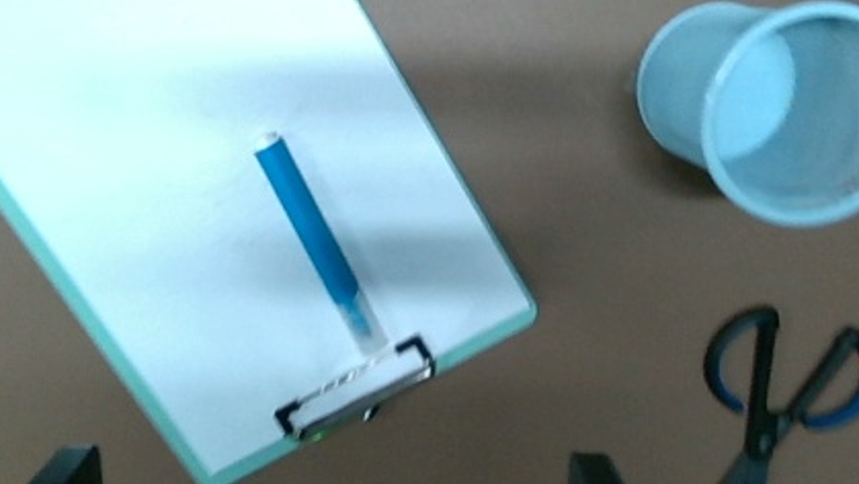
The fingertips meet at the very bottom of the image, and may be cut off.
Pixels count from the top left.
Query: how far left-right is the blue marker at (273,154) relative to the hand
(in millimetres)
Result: left 49 mm
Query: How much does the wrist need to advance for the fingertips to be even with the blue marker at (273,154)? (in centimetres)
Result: 25.0 cm
